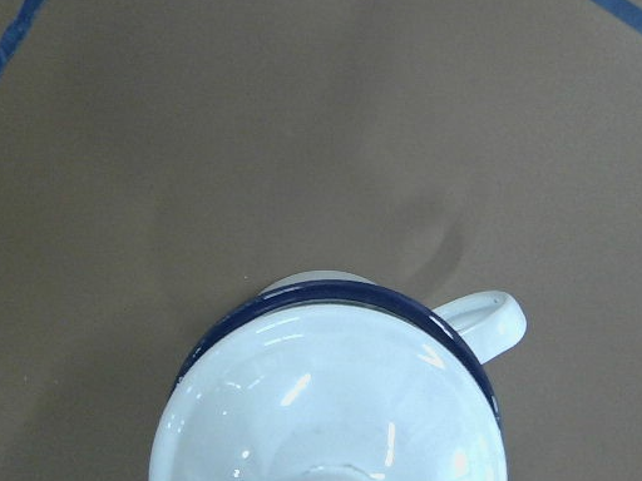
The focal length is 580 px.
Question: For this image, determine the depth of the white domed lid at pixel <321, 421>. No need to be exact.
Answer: roughly 0.16 m

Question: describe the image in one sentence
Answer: A close top-down view of a glossy white mug-like container with a dark blue rim, a side handle and a white lid, on a brown surface with bits of blue at the top corners.

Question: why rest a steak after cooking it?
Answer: Resting lets the juices settle, so less runs out when you cut it.

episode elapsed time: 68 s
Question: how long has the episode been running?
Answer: The episode has been running for 68 s.

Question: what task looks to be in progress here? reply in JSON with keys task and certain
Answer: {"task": "possibly placing a lid on a container or taking it off", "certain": false}

